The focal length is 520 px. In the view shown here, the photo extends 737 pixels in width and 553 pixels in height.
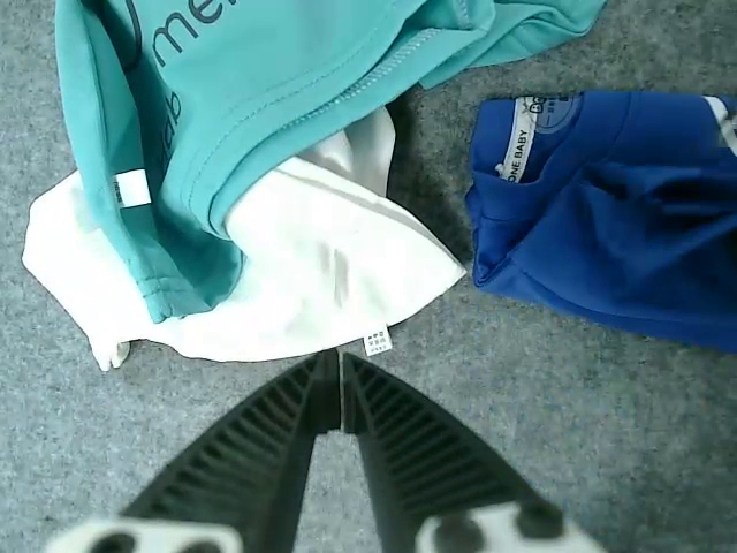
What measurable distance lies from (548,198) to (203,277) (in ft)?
0.540

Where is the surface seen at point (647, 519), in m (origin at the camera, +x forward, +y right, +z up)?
(0.255, 0.138, -0.118)

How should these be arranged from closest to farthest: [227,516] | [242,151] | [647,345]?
[227,516]
[242,151]
[647,345]

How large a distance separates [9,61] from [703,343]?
40.5cm

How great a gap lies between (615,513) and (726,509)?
0.167ft

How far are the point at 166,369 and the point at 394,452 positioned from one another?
236mm

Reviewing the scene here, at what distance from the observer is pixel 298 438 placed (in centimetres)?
10.4

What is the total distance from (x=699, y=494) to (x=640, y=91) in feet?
0.640

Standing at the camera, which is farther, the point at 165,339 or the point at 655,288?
the point at 165,339

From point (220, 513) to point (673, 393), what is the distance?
0.241 metres

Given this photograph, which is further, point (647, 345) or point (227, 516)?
point (647, 345)

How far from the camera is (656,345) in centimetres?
25.0

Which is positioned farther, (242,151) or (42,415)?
(42,415)

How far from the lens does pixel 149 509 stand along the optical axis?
80 mm

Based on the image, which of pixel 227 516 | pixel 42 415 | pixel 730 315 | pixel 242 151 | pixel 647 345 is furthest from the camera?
pixel 42 415

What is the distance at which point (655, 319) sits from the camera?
23.2cm

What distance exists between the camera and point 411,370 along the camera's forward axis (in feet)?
0.893

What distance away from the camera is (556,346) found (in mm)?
259

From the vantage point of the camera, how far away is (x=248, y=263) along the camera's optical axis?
0.806ft

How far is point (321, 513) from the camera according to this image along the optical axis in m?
0.285

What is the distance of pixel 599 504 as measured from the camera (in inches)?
10.16

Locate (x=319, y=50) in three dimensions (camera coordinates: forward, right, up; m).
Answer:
(0.197, -0.018, 0.086)

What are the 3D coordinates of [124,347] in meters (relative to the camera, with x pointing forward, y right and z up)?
(0.298, -0.138, -0.040)
